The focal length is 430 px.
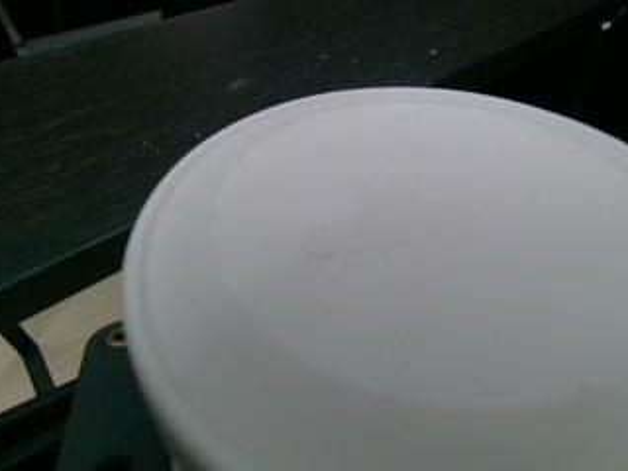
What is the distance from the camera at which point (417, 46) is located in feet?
0.803

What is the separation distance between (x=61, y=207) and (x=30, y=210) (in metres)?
0.011

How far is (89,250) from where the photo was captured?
0.144m

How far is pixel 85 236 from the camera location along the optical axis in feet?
0.480

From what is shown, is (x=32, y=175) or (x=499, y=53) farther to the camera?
(x=499, y=53)

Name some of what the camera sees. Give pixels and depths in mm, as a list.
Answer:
- black shelf (71, 148): 188 mm

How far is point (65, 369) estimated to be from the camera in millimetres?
359

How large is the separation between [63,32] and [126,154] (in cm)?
197.7

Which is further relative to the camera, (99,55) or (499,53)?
(99,55)

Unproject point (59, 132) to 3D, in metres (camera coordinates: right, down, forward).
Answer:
(-0.114, -0.046, 0.198)

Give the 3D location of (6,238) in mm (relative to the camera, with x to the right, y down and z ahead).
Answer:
(-103, 1, 149)

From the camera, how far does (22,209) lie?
0.160m

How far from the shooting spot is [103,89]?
0.748 feet

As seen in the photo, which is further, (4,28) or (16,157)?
(4,28)

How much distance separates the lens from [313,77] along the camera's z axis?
22.3 cm

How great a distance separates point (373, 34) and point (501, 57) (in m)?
0.078

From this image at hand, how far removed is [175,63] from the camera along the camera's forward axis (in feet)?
0.809

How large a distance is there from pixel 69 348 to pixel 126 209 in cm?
28.0
